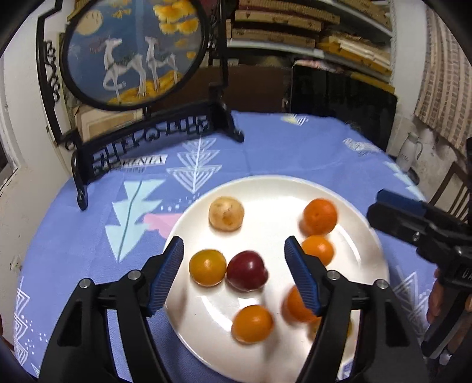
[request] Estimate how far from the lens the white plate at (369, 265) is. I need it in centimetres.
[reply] ~16.2 centimetres.
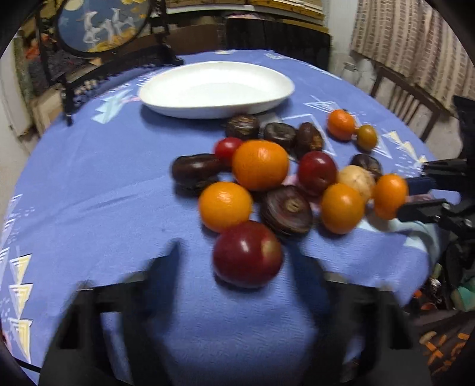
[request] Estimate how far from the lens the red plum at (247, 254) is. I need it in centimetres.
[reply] ~8.5 centimetres.
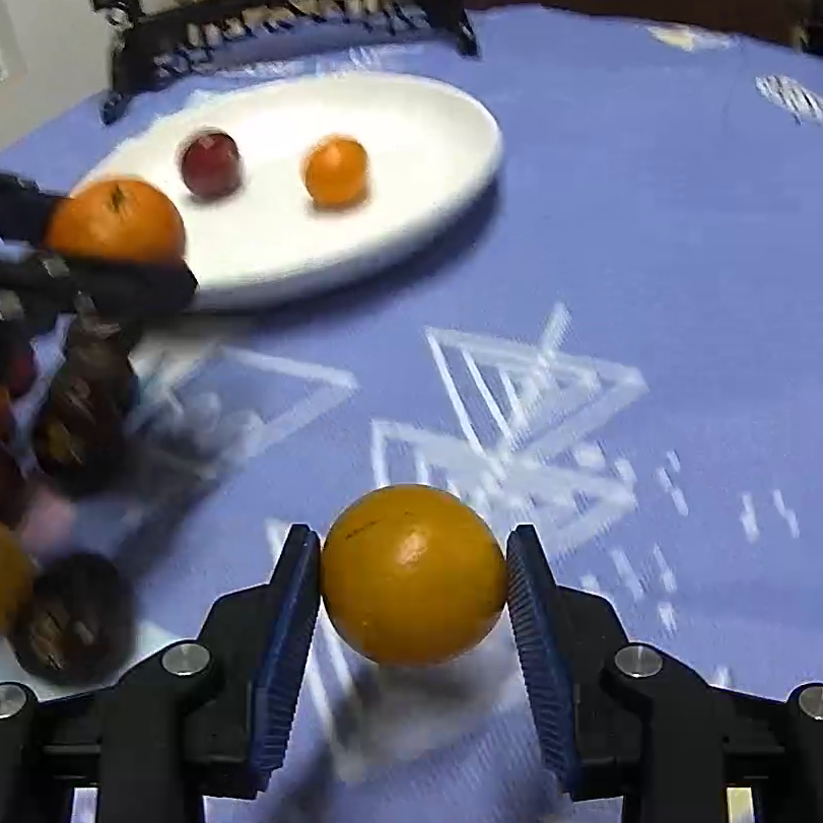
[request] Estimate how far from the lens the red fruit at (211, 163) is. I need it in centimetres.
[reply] ~33.2 centimetres.
